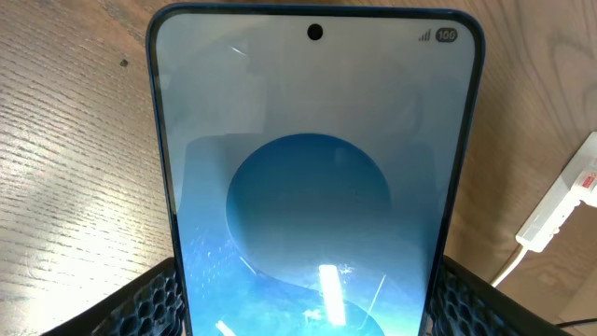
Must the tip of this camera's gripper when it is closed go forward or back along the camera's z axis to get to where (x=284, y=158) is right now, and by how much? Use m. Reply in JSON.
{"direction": "back", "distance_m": 0.019}

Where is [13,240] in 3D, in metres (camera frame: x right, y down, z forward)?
(-0.184, 0.046, 0.192)

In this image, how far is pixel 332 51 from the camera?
0.07 meters

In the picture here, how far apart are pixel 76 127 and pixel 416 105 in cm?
19.9

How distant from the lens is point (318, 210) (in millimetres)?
81

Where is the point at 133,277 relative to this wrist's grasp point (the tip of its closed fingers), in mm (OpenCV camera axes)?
(-131, 52, 141)

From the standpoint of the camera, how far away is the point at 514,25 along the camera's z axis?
0.31 metres

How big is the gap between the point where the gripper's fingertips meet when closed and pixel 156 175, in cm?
15.9

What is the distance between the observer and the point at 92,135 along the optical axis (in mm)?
188

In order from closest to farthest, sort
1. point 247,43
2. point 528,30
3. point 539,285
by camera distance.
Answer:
1. point 247,43
2. point 528,30
3. point 539,285

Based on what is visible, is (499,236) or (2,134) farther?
(499,236)

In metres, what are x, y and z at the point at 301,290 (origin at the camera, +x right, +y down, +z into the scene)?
(0.000, 0.036, 0.090)

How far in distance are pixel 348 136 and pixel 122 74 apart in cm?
16.9

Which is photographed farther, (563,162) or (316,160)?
(563,162)

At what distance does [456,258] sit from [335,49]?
45.6 centimetres

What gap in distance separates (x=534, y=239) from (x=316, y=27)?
0.57 metres

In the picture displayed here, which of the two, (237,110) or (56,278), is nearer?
(237,110)

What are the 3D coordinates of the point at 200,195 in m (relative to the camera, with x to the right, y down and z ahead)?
(-0.027, 0.007, 0.080)

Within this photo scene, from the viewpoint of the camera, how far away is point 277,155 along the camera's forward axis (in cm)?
7.6

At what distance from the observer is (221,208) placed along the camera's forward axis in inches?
3.21

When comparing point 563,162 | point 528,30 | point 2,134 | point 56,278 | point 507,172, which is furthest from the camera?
point 563,162

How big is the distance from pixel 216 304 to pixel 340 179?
5.5cm

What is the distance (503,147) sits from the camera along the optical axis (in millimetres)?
384

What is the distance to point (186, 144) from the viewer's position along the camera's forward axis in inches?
2.99

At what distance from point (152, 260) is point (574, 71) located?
532 millimetres

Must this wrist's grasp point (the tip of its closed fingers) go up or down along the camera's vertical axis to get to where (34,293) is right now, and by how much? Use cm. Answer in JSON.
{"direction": "down", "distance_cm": 5.4}

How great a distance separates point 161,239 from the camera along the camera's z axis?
234 millimetres
